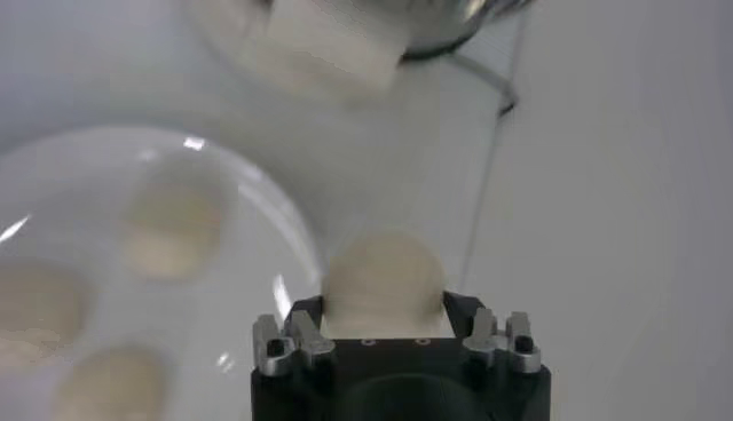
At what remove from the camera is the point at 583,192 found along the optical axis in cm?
39.6

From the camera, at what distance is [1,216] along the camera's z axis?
0.918 ft

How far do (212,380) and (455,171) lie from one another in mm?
369

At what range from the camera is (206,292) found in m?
0.356

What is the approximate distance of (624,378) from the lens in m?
0.315

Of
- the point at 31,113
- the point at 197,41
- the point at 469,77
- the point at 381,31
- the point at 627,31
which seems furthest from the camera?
the point at 469,77

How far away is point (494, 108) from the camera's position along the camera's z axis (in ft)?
1.736

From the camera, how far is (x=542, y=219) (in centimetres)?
43.0

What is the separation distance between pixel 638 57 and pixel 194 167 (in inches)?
18.25

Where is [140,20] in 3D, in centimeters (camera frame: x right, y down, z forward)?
(-20.4, -17.6, 33.2)

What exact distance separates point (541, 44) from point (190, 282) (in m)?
0.535

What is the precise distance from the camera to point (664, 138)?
1.137 feet

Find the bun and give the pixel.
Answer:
(384, 280)

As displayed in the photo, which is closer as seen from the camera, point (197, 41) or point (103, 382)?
point (103, 382)

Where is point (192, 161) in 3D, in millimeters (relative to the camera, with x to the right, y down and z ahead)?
(-158, -50, 335)

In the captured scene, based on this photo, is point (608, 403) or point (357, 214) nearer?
point (608, 403)

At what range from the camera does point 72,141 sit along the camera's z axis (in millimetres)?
291

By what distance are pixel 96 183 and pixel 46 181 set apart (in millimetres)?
32
